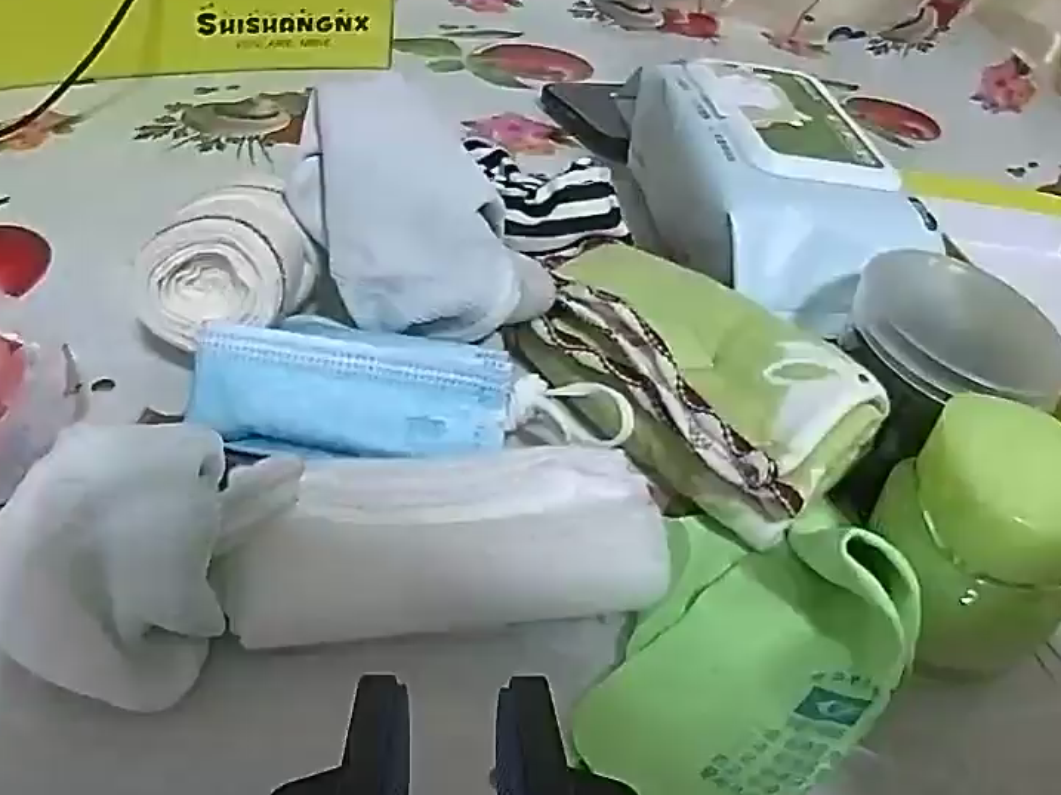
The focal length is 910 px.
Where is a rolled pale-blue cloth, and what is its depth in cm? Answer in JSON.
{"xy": [403, 221], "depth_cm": 23.9}
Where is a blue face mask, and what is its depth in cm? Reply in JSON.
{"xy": [347, 385], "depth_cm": 23.5}
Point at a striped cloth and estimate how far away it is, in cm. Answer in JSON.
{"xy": [554, 193], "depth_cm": 27.8}
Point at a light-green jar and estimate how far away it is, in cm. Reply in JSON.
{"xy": [998, 533], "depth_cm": 17.1}
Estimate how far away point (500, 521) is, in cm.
20.8
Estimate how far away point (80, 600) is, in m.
0.177
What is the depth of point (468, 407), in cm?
23.9
